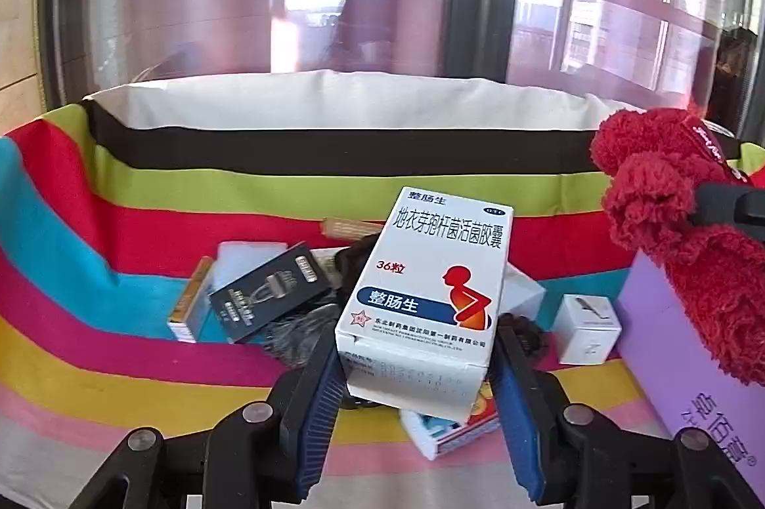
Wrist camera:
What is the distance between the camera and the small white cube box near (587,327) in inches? 11 inches.
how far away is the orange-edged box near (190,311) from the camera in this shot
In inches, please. 10 inches.
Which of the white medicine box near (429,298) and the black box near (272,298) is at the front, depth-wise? The white medicine box.
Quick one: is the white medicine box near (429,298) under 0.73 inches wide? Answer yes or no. No.
